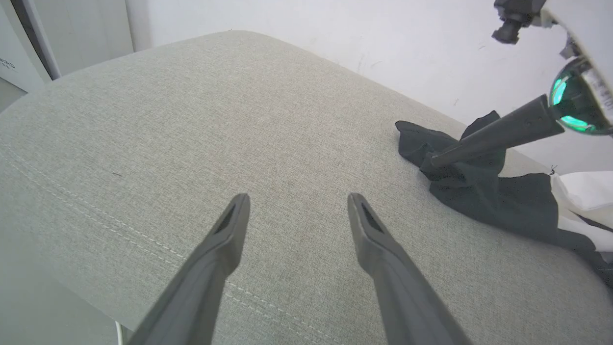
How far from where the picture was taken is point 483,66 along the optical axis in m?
0.537

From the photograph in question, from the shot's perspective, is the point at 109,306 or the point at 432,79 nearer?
the point at 109,306

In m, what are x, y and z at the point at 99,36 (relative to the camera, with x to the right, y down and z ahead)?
(-0.637, -0.420, 0.703)

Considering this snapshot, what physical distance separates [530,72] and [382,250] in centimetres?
68.9

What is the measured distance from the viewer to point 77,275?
0.623 feet

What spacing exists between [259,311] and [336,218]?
93 millimetres

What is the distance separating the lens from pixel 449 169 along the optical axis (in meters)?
0.236

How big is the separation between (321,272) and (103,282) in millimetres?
172

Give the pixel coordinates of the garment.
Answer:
(588, 196)

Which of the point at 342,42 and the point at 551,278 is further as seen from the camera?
the point at 342,42

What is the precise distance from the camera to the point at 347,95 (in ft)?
1.195

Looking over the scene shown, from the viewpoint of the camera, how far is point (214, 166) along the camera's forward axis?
222 millimetres

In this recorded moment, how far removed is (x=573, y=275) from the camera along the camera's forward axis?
23.2cm

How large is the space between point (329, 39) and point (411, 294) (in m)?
0.688

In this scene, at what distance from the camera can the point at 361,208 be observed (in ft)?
0.310

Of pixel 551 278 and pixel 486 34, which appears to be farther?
pixel 486 34

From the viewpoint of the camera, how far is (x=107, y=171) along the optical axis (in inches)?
8.05

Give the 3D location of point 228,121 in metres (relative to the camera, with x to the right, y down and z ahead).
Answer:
(-0.084, -0.054, 0.258)
